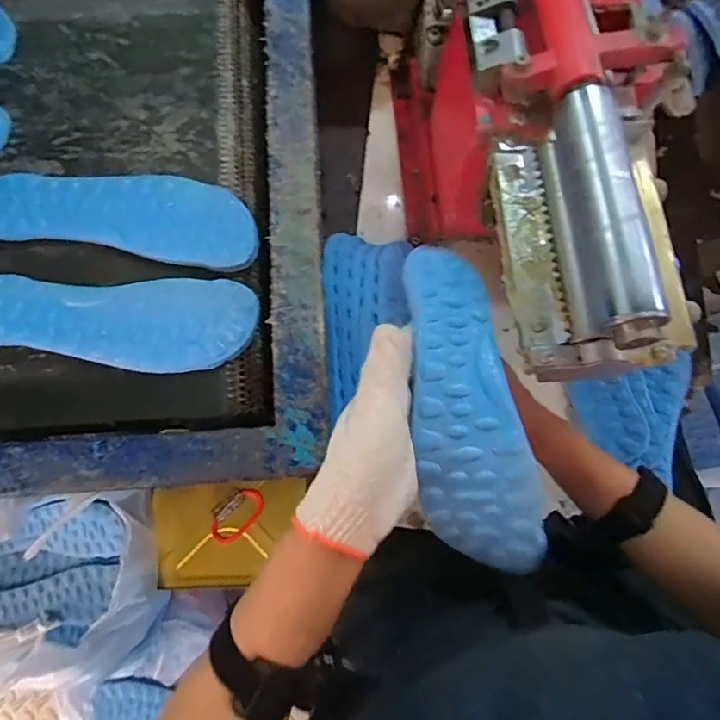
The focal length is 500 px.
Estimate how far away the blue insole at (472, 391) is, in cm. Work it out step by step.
Opposite edges: (428, 247), (498, 568)
Physical span ≈ 22.4 cm
Span in the image = √((498 - 428)² + (568 - 247)²) = 329 px
Distance = focal length × physical span / span in the image = 500 × 22.4 / 329 = 34.0 cm
